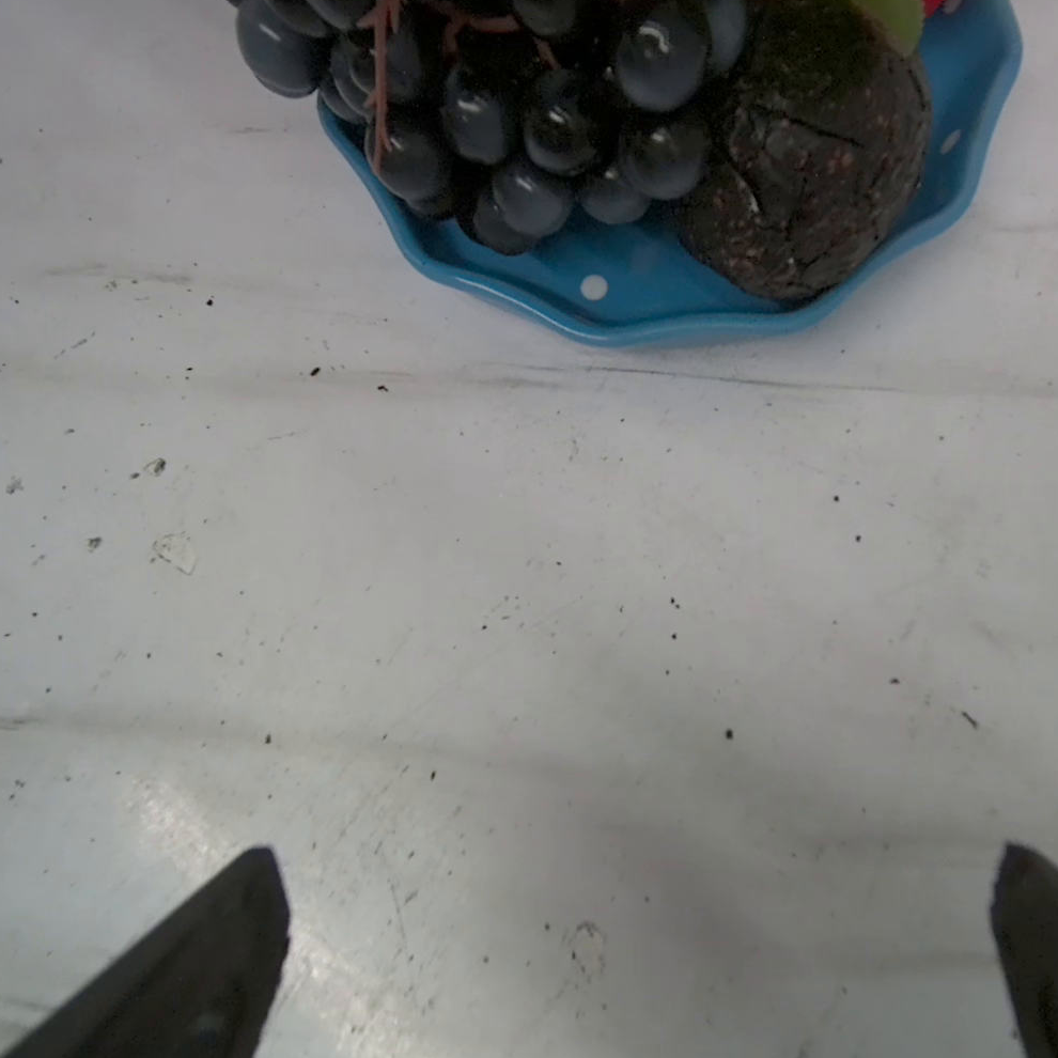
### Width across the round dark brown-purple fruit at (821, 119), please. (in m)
0.05 m.

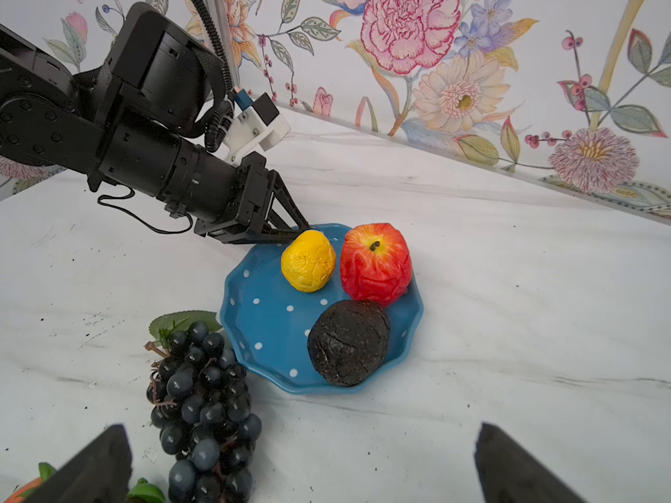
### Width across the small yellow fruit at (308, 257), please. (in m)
0.05 m.

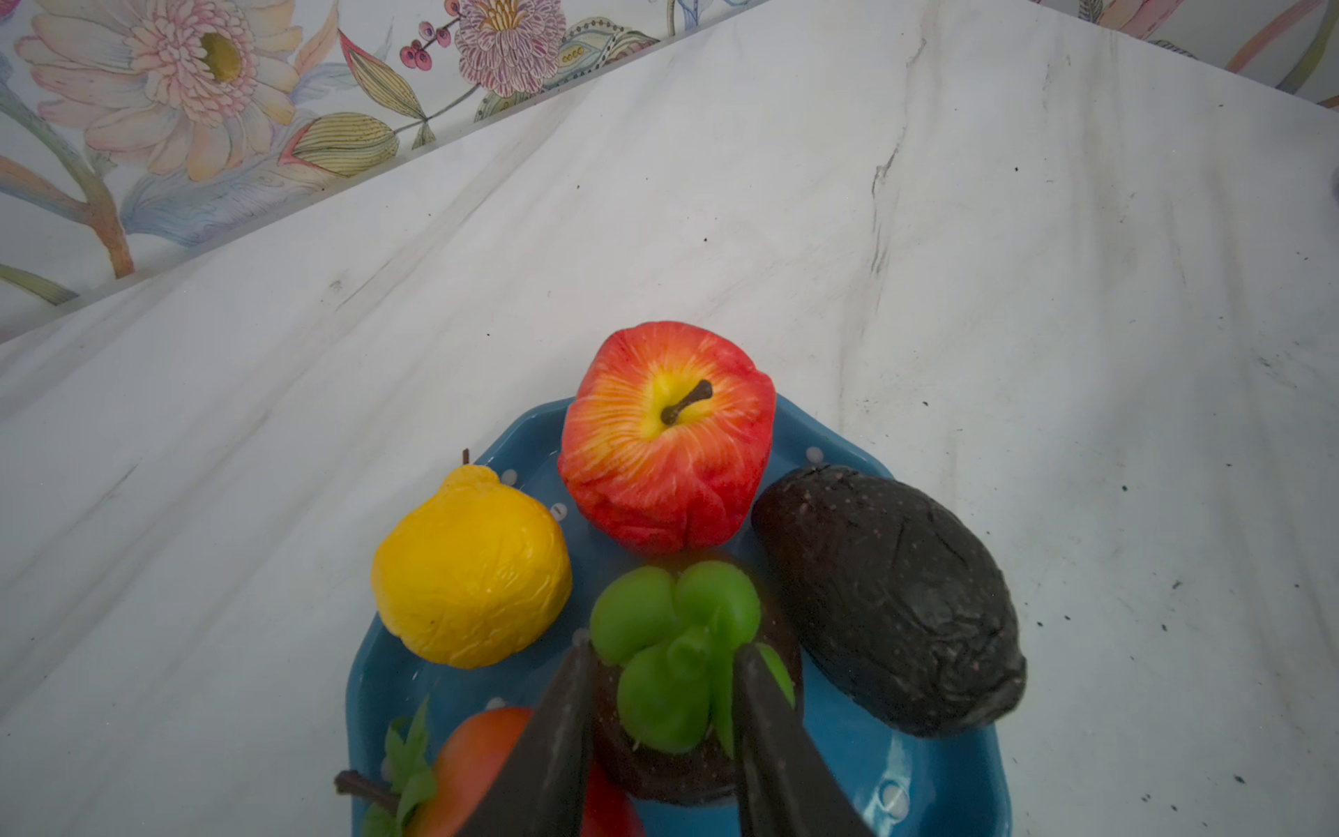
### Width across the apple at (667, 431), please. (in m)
0.06 m.

